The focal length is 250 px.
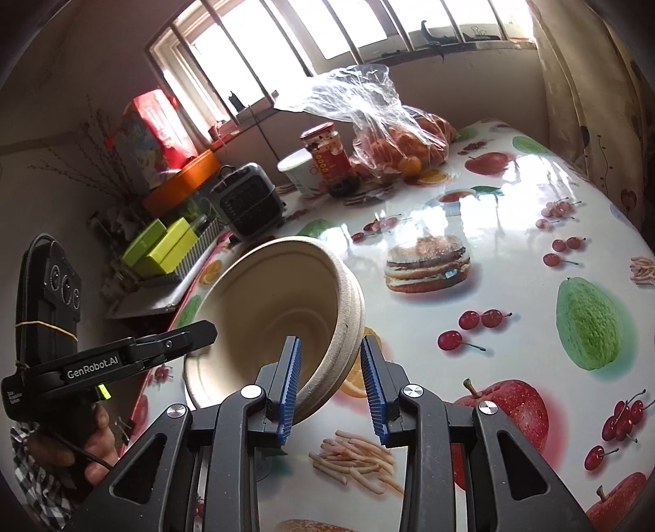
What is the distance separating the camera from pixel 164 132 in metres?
0.557

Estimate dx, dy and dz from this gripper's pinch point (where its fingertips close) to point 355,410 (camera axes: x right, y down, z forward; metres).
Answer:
(0.021, 0.069, 0.052)

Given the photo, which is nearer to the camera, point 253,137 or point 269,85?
point 269,85

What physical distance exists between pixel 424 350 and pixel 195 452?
0.590 ft

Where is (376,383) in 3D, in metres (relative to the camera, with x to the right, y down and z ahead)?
(0.018, 0.038, 0.085)

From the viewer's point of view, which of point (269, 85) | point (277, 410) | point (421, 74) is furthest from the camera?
point (269, 85)

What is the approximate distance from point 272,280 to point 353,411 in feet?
0.403

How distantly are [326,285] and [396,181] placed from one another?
12.84 inches

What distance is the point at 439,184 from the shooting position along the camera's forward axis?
34.6cm

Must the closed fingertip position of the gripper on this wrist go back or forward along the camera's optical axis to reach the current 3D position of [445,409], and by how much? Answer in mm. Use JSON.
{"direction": "back", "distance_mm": 62}

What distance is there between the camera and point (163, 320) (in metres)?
0.909

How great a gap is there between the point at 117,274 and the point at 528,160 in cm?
130.2

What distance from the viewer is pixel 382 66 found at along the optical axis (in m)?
0.354

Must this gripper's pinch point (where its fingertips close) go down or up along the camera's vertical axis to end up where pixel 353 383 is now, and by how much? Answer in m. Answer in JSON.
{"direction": "down", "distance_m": 0.052}

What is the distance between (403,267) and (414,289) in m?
0.035

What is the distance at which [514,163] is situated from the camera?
290 millimetres

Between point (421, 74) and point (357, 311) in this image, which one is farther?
point (421, 74)

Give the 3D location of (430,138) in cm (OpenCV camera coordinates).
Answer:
(18.2, -24.5, 36.7)

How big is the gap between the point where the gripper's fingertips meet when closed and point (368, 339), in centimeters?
2.5

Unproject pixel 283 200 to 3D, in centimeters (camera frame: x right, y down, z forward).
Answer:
(-10.4, -18.9, 58.4)

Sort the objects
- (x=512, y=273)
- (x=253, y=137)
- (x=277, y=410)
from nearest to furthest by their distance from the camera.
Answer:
1. (x=277, y=410)
2. (x=512, y=273)
3. (x=253, y=137)

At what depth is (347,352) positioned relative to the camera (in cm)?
11.0

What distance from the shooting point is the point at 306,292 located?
180mm

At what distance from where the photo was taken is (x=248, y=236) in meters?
0.482

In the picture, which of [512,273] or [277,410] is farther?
[512,273]

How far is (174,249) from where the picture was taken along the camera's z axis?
578 millimetres

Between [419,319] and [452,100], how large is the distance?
0.586 meters
